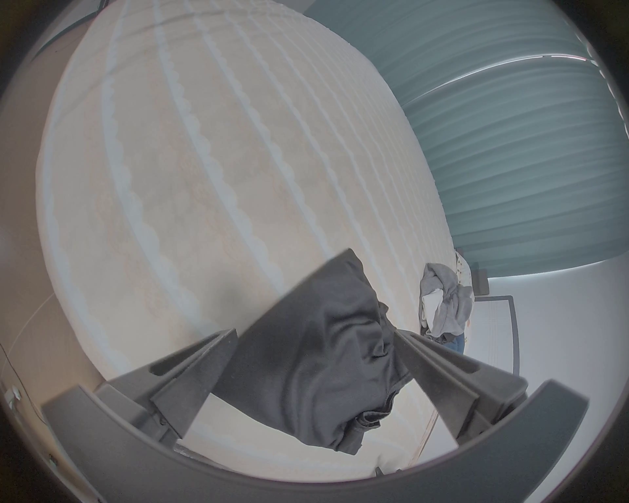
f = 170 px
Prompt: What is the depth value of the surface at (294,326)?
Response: about 0.155 m

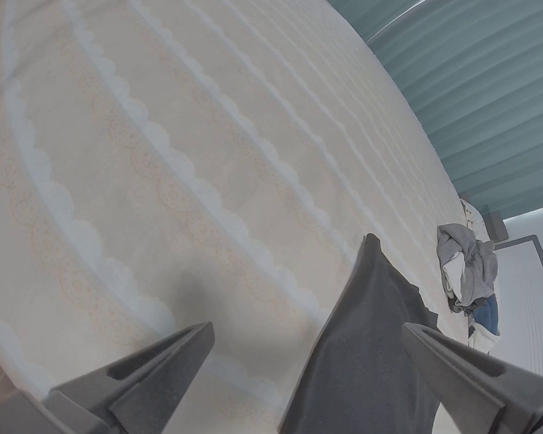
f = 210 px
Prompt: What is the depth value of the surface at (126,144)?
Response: about 0.124 m

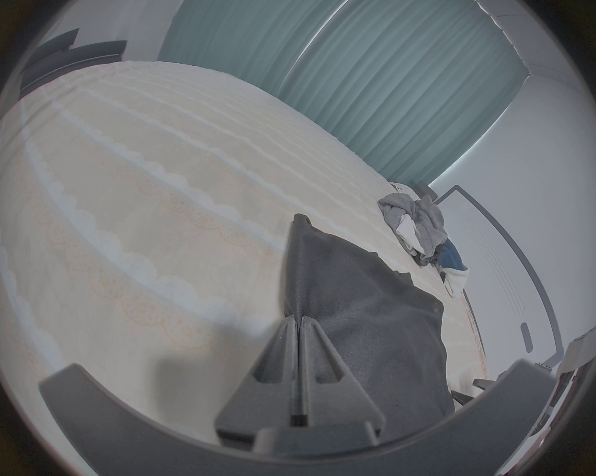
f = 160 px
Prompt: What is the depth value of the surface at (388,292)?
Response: about 0.170 m

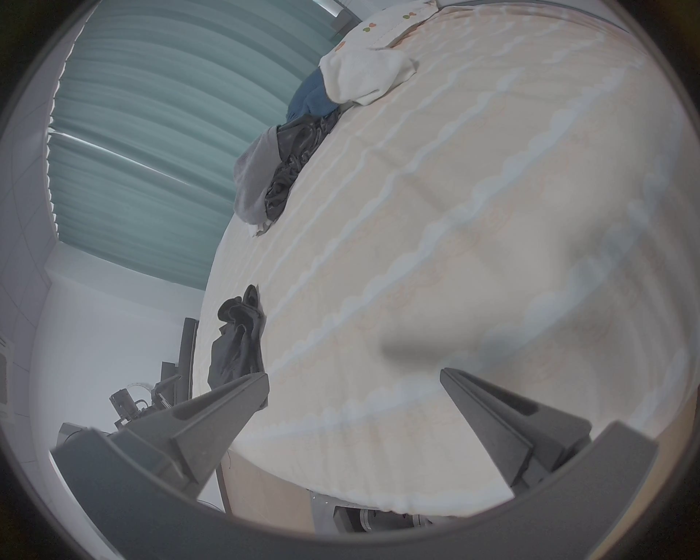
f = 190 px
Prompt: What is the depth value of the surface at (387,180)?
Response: about 0.170 m

